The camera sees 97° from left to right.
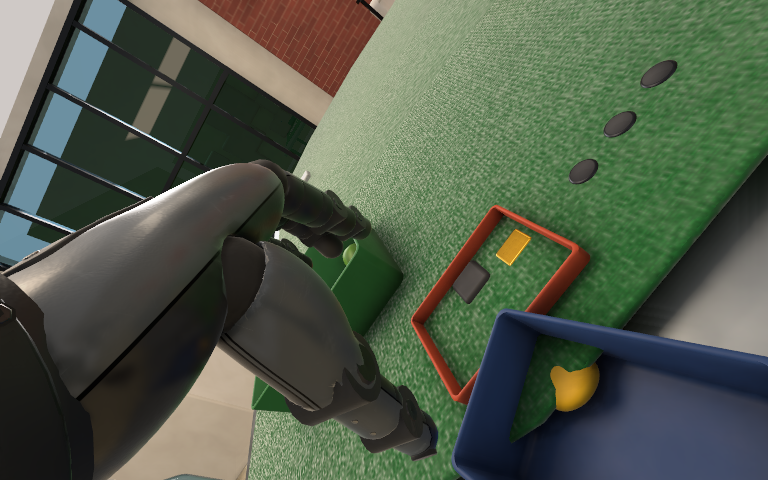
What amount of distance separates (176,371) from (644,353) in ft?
0.941

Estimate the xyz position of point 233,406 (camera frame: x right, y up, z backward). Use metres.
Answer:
(-1.164, -1.287, -2.626)

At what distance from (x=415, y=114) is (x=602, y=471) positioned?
87.0cm

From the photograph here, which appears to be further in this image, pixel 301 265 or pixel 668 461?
pixel 668 461

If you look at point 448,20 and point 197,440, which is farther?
point 197,440

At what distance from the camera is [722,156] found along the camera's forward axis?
271 millimetres

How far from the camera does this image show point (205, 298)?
6.8cm

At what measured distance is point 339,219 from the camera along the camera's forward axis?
0.171 m

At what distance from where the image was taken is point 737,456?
21.3cm

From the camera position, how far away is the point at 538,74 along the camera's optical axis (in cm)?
53.9

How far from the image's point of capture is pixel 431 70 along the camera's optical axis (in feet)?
3.334

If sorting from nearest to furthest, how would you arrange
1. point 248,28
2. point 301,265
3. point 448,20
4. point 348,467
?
1. point 301,265
2. point 348,467
3. point 448,20
4. point 248,28

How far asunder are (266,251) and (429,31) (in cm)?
142.0

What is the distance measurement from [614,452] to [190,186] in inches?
13.42

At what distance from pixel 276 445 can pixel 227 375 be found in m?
2.504

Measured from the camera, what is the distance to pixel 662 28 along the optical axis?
14.94 inches

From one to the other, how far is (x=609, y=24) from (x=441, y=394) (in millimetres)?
529

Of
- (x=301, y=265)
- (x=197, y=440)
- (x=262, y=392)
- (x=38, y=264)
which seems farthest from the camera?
(x=197, y=440)

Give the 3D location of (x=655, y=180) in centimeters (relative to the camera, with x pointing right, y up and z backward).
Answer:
(24.5, 5.4, -30.7)

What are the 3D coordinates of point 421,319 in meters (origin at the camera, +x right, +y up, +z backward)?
(0.053, -0.113, -0.483)

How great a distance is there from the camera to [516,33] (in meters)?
0.669

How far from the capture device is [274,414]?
2.580 ft

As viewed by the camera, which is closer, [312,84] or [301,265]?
[301,265]
